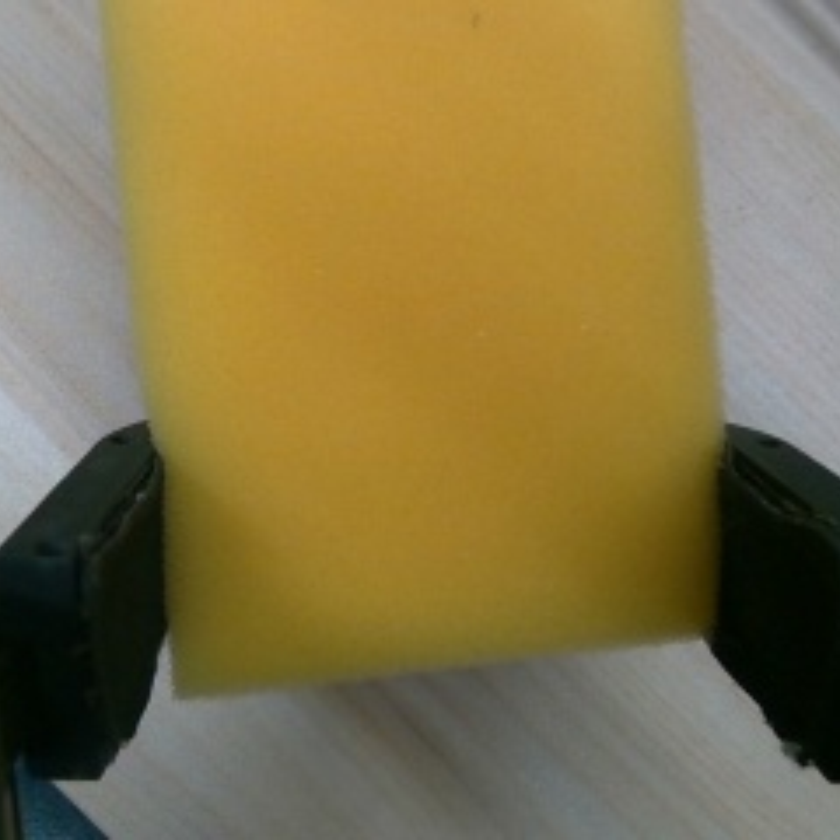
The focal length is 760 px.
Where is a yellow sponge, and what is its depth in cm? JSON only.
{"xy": [414, 215], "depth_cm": 8.9}
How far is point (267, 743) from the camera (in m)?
0.137
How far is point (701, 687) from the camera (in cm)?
14.0
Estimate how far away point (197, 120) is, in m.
0.089
